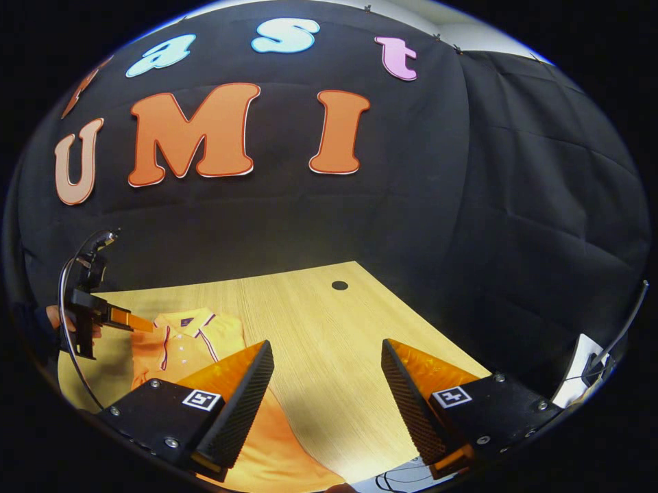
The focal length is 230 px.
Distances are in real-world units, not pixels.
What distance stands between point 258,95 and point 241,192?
0.983 feet

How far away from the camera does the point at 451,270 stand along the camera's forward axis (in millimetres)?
702

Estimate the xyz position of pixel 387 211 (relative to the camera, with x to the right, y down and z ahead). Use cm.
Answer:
(20.2, -13.8, 73.1)

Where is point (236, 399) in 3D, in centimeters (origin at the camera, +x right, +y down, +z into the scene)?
(-4.1, 7.9, 7.0)

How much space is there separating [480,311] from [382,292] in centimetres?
39.7

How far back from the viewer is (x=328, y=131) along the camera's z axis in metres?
0.515

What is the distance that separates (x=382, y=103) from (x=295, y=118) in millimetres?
274

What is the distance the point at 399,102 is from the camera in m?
0.520

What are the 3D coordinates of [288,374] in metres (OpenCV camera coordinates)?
(-0.073, 0.268, 0.339)

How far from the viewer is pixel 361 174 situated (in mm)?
623

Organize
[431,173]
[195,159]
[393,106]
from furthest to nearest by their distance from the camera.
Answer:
1. [431,173]
2. [393,106]
3. [195,159]

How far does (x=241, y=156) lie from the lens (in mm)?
476

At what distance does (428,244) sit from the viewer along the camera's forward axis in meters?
0.718

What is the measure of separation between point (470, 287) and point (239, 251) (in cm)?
77.8

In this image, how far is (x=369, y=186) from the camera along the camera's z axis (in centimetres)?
65.6

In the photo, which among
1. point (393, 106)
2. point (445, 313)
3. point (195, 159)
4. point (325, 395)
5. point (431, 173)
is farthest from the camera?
point (445, 313)

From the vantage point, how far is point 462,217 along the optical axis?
2.116ft

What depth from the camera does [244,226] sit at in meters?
0.581

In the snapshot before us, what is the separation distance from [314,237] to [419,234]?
0.368 metres

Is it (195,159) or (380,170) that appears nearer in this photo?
(195,159)

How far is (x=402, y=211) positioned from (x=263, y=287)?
551 mm

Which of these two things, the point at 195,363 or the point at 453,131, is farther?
the point at 453,131
